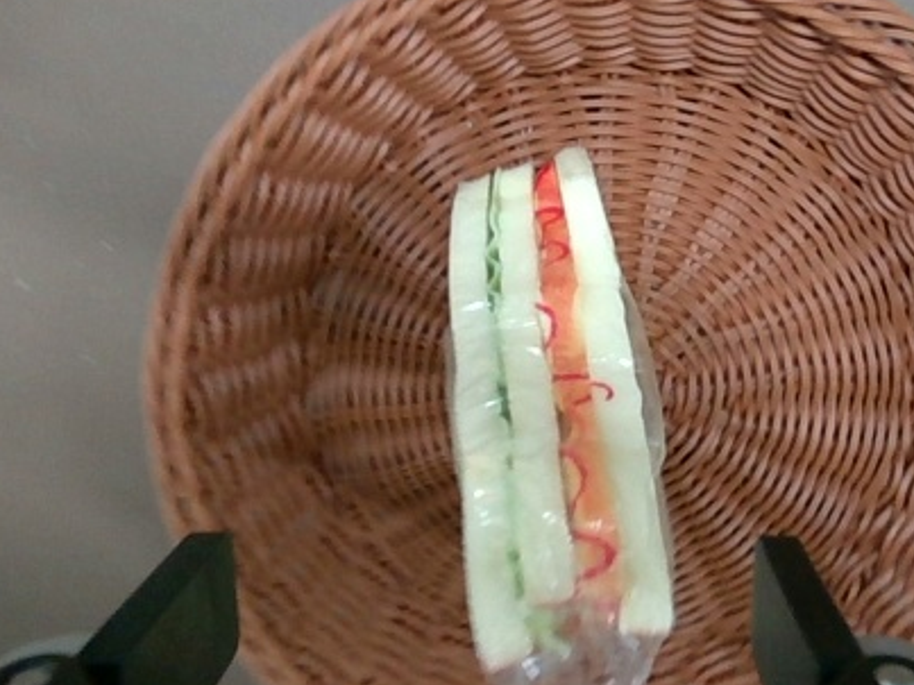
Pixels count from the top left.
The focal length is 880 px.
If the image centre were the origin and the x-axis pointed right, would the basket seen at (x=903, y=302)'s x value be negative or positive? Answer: positive
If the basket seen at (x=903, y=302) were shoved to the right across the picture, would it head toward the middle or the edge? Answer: the edge
